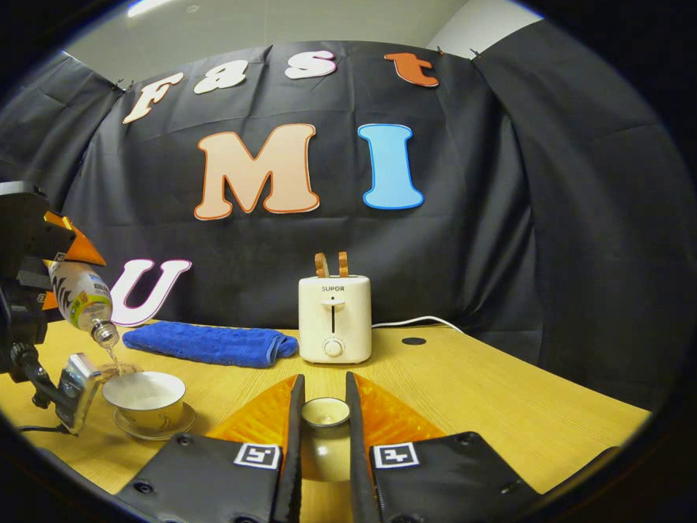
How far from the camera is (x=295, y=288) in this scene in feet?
2.42

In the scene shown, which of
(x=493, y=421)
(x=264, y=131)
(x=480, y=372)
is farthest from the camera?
(x=264, y=131)

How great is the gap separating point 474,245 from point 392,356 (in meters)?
0.46

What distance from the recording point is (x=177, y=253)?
2.411ft

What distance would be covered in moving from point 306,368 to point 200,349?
220mm

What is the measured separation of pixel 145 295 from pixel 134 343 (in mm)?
431

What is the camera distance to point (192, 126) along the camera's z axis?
0.70 m

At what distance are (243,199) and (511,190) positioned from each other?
830mm

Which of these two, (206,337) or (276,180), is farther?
(276,180)

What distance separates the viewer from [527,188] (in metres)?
0.62

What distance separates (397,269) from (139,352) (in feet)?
2.34

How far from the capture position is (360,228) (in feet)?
2.39

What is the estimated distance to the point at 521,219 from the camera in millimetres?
648

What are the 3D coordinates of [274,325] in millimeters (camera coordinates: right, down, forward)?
(-230, 228, 745)

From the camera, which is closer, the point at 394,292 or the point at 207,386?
the point at 207,386

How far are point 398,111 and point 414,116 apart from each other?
5.9 cm

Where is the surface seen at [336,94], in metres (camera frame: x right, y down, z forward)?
(-0.028, -0.664, 0.708)

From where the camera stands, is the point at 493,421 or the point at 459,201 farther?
the point at 459,201

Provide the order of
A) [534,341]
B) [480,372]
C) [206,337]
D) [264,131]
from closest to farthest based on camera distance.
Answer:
1. [480,372]
2. [206,337]
3. [534,341]
4. [264,131]

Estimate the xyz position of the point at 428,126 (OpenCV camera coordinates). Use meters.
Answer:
(0.280, -0.515, 0.713)

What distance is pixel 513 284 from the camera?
66.0cm

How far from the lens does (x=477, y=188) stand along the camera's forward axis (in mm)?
689

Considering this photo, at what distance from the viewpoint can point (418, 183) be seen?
719 mm
